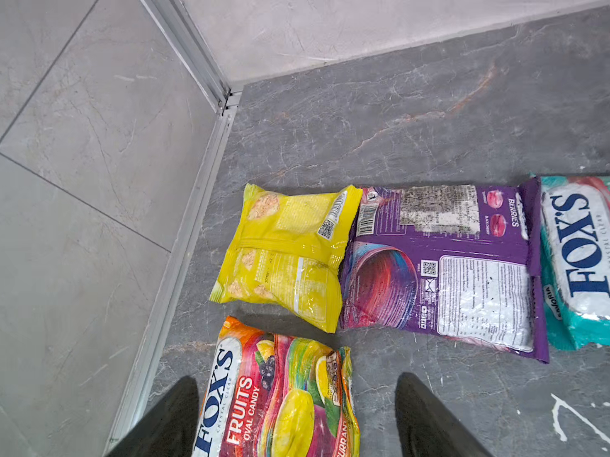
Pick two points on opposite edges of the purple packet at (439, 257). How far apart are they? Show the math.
True size ≈ 11.7 cm
Edge pixels: (436, 185), (444, 336)
Apparent size = √((444 - 436)² + (336 - 185)²) = 151 px
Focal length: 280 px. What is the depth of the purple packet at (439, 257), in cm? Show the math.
Depth = focal length × true size / apparent size = 280 × 11.7 / 151 = 21.7 cm
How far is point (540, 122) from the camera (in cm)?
27.0
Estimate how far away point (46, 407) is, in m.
0.281
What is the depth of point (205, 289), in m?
0.323
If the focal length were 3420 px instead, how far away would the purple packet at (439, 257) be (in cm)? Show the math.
Depth = focal length × true size / apparent size = 3420 × 11.7 / 151 = 265.0 cm
